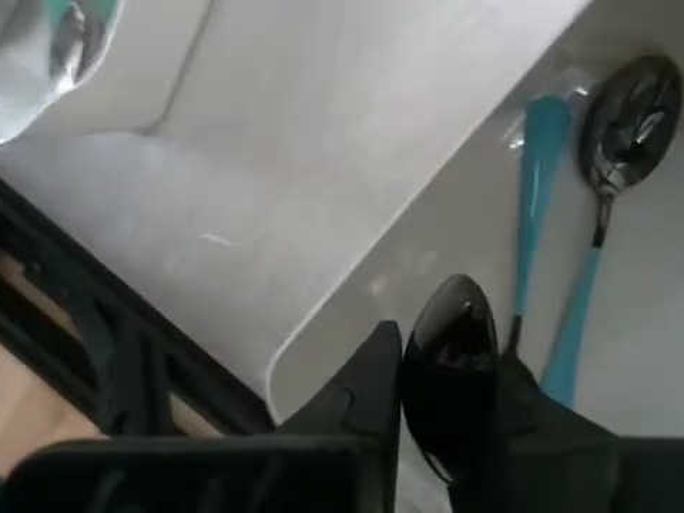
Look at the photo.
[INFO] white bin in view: 1
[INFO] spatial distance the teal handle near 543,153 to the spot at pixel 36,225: 0.27 m
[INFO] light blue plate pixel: can't see any light blue plate
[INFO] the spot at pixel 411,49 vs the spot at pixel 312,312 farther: the spot at pixel 312,312
